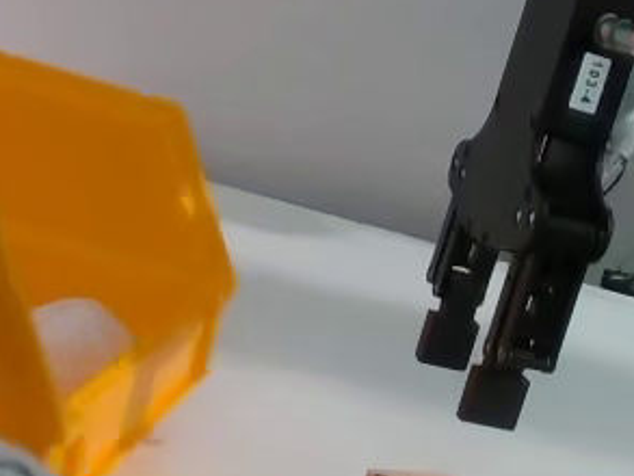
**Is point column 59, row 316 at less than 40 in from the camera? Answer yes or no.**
Yes.

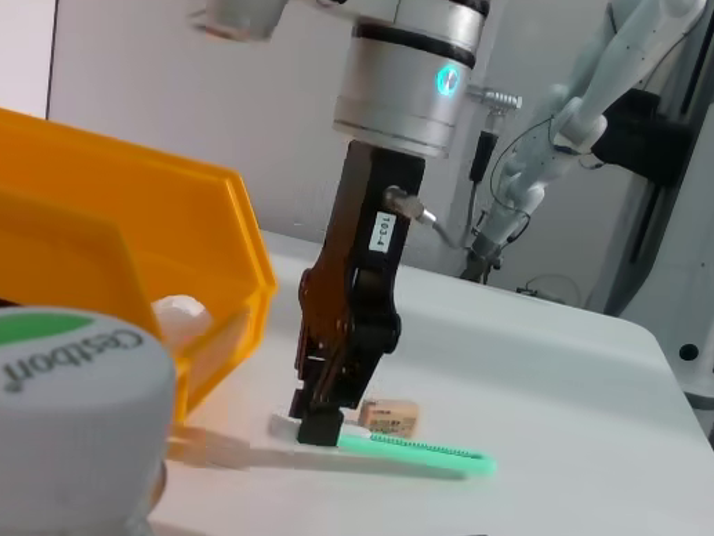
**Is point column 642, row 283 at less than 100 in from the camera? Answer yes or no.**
Yes.

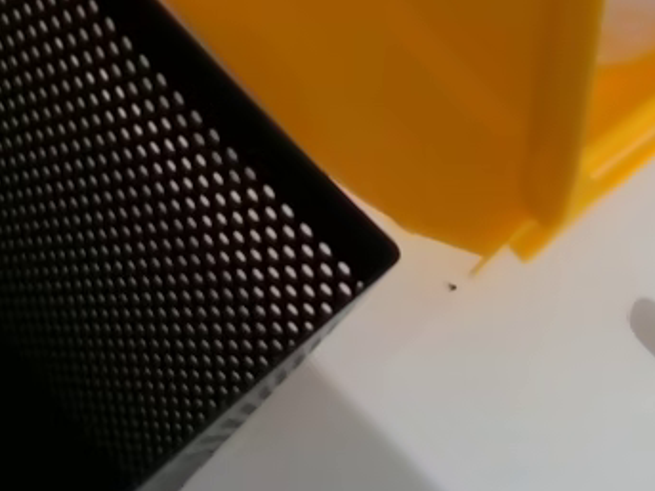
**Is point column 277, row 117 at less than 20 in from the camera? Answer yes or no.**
Yes.

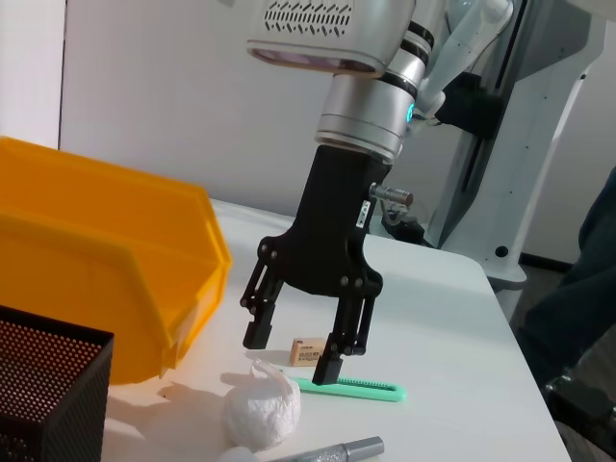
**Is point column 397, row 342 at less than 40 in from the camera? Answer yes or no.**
Yes.

